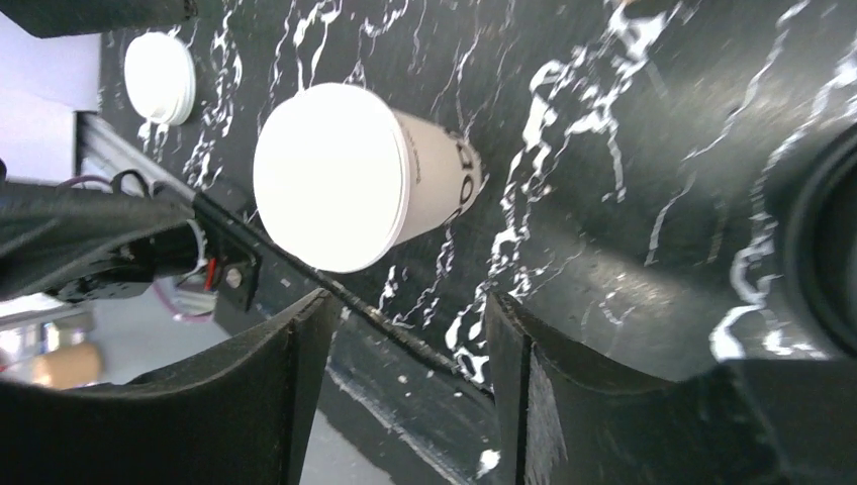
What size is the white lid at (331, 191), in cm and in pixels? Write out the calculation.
True size ≈ 8.9 cm
Edges: (331, 84), (331, 271)
Size in the image = 271 - 84 = 187 px
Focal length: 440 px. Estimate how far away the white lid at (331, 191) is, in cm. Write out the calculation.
Depth = focal length · true size / size in the image = 440 · 8.9 / 187 = 20.9 cm
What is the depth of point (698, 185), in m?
0.23
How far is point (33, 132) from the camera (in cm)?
56.7
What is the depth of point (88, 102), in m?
0.59
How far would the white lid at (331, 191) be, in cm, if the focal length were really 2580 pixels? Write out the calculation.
Depth = focal length · true size / size in the image = 2580 · 8.9 / 187 = 122.8 cm
